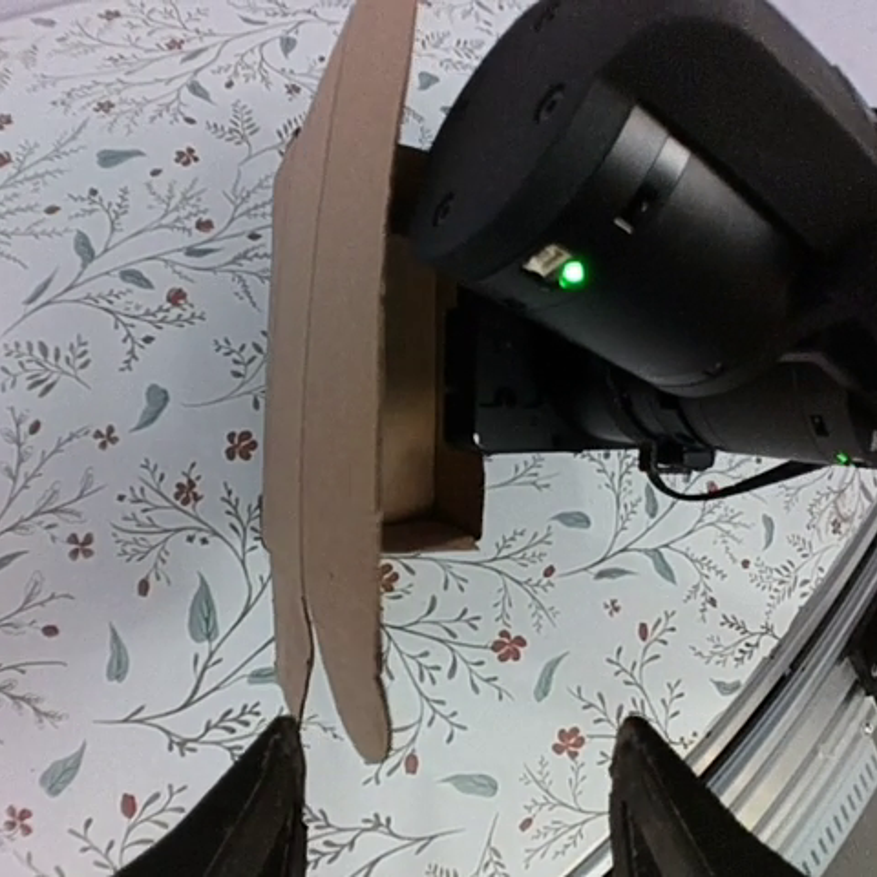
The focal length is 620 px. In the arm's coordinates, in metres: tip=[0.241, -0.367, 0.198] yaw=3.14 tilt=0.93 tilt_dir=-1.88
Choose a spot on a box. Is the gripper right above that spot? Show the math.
Box: pixel (351, 169)
Going straight down, the gripper lands at: (296, 712)
Gap right in the image: about -0.029 m (as if seen from straight overhead; perspective puts the point's pixel right of the landing spot)
Gap up in the image: about 0.104 m
Image right, in the arm's axes = (cos(yaw), sin(yaw)) = (cos(3.14), sin(3.14)) = (-1.000, 0.002)
Image up, in the arm's axes = (-sin(yaw), cos(yaw)) = (-0.002, -1.000)
Move = gap right * image right + gap up * image up = -0.029 * (-1.000, 0.002) + 0.104 * (-0.002, -1.000) = (0.029, -0.104) m
New position = tip + move = (0.241, -0.367) + (0.029, -0.104) = (0.270, -0.471) m
Distance to move = sqrt(0.029^2 + (-0.104)^2) = 0.108 m
Lined up (within 0.02 m)? 0.108 >= 0.02, so no
